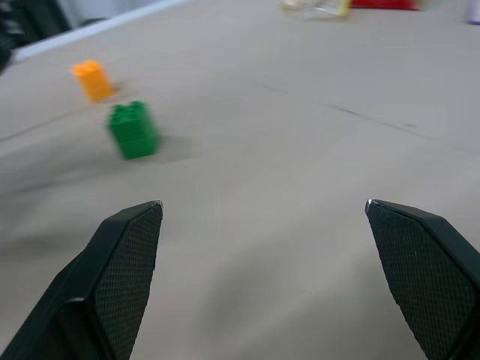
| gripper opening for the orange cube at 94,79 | 34 millimeters |
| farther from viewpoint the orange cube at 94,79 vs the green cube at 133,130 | the orange cube |
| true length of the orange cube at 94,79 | 49 millimeters |
